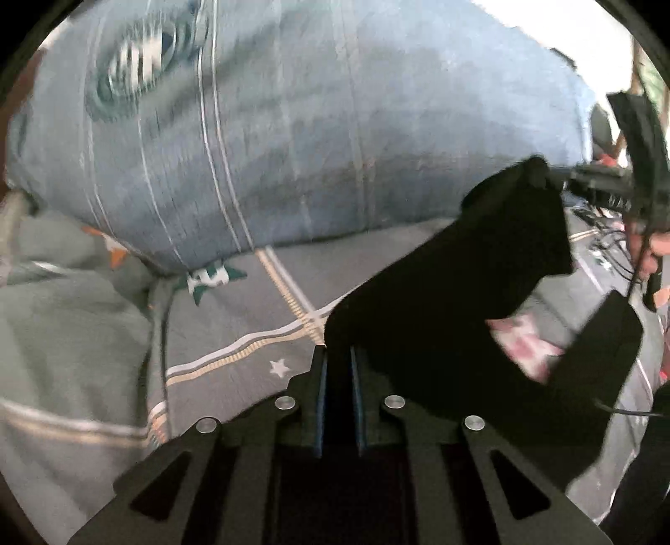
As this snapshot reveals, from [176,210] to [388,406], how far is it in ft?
0.798

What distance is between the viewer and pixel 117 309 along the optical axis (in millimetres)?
199

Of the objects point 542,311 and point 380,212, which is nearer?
point 542,311

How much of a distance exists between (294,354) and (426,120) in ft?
0.949

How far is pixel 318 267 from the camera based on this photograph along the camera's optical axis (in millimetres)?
281

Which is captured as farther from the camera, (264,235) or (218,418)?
(264,235)

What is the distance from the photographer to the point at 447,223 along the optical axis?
1.104ft

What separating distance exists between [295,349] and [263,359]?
28 millimetres

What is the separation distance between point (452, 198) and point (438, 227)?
0.047 m

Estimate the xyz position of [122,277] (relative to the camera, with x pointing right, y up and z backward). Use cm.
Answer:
(-23.8, 1.0, -21.3)

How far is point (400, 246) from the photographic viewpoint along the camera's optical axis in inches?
12.34

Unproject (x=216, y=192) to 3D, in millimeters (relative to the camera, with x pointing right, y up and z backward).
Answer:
(-115, 89, -214)

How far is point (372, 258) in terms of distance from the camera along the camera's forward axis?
297 millimetres

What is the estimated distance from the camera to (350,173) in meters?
0.253

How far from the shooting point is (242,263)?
0.261m

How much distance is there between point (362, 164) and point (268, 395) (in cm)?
23.7

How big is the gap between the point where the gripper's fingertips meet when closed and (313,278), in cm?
14.3

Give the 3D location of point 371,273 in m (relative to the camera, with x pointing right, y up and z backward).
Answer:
(0.036, 0.014, -0.276)

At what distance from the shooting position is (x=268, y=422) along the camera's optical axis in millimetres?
65

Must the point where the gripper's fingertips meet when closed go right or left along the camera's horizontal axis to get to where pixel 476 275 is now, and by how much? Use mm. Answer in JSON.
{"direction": "right", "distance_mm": 110}

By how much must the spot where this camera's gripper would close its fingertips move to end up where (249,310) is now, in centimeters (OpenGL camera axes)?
(-8.2, 1.3, -9.9)

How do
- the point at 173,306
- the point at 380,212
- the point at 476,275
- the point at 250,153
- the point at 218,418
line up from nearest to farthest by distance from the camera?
the point at 218,418 → the point at 476,275 → the point at 250,153 → the point at 173,306 → the point at 380,212

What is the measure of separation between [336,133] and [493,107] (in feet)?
0.841

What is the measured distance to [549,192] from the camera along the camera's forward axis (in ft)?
0.514

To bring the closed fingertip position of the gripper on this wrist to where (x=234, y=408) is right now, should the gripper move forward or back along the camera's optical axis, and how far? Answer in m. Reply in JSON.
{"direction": "forward", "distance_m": 0.037}

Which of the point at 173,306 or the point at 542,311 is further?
the point at 173,306

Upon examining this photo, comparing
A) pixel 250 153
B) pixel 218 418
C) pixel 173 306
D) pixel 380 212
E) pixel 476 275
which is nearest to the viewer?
pixel 218 418
